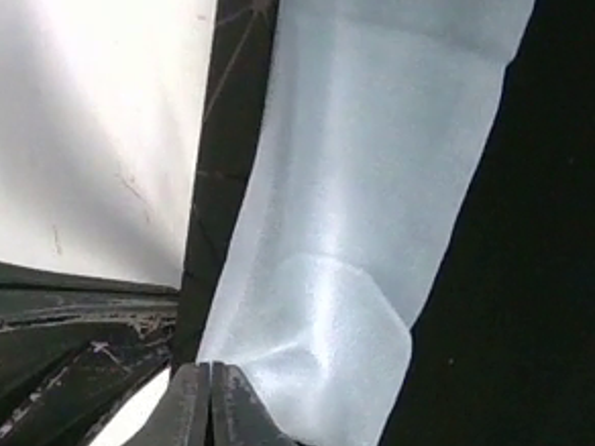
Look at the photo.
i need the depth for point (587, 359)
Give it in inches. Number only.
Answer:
6.9
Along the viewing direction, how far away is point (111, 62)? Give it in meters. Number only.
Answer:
0.221
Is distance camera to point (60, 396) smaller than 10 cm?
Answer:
no
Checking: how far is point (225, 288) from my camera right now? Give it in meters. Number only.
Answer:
0.189
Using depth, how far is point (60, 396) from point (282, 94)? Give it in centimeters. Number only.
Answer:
9.5
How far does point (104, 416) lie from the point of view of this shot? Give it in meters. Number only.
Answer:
0.212
